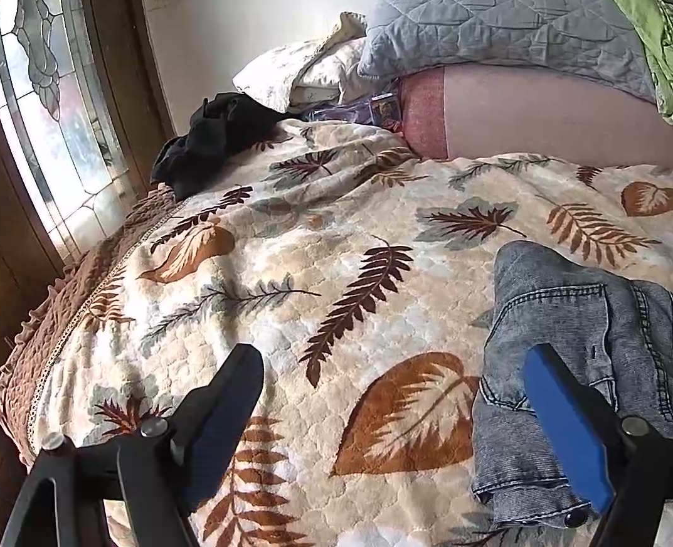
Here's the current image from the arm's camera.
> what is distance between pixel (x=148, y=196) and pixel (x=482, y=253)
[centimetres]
Roughly 67.6 cm in a straight line.
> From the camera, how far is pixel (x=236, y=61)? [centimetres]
104.3 cm.
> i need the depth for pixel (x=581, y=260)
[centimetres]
The depth is 39.6 cm.
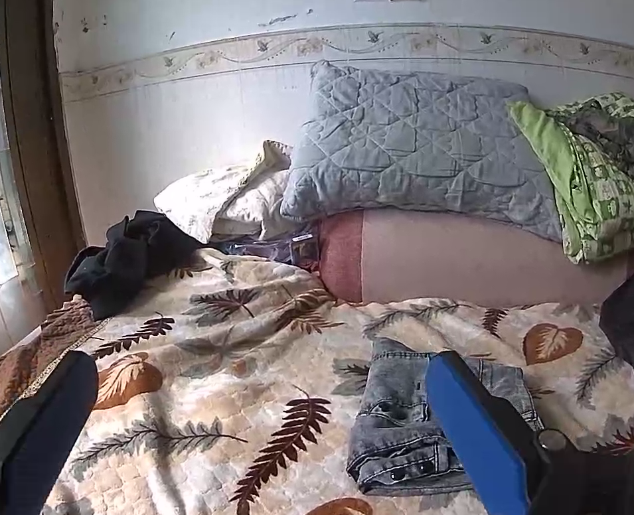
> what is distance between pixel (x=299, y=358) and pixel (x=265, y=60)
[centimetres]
Roughly 78.2 cm in a straight line.
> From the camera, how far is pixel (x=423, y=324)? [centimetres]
70.8 cm.
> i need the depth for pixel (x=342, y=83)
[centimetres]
The depth is 88.1 cm.
